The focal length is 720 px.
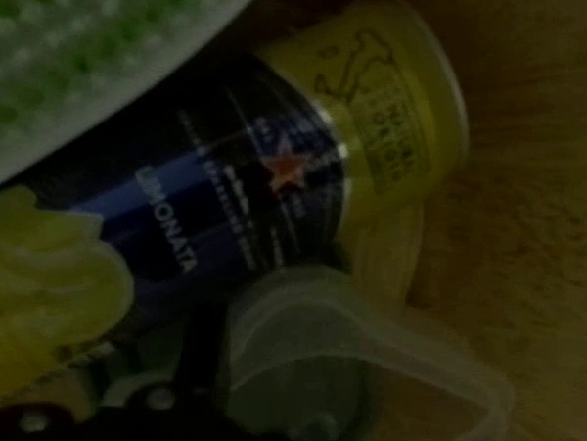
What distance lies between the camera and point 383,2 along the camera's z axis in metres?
0.173

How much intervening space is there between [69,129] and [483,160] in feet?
0.412

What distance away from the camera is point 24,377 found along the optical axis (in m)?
0.168

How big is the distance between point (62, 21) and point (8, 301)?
0.202 feet

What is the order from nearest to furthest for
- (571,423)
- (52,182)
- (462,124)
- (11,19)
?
(11,19), (52,182), (462,124), (571,423)

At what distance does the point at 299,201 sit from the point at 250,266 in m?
0.020

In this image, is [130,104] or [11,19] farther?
[130,104]

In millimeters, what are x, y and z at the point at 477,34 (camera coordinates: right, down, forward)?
(48, -48, 192)

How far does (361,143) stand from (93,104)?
61mm

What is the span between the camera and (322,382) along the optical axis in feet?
0.738

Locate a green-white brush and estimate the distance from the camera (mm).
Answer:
(39,66), 140 mm

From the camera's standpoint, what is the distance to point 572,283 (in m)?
0.210

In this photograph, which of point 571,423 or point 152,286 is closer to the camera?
point 152,286

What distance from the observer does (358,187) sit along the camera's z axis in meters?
0.174

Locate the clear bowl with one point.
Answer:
[425, 362]

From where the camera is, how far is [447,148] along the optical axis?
7.01 inches

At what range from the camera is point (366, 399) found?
0.235m

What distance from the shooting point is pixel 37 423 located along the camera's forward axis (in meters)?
0.104

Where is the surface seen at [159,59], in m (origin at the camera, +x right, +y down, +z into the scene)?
(-0.028, -0.033, 0.150)
